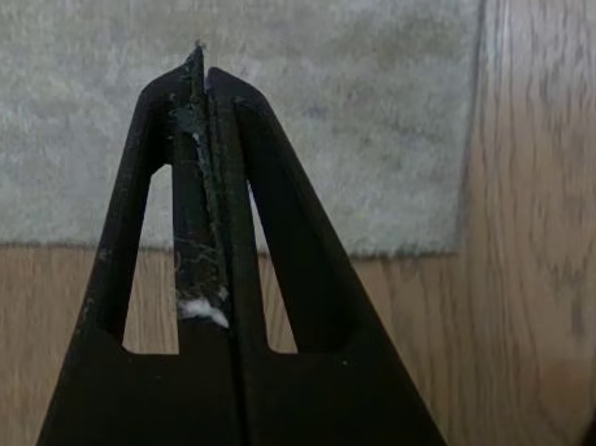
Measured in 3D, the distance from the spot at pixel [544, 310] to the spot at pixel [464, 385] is 7.8 cm.
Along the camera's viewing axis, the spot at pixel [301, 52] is 56.4 cm out.
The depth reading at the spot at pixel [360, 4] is 56.4 cm.
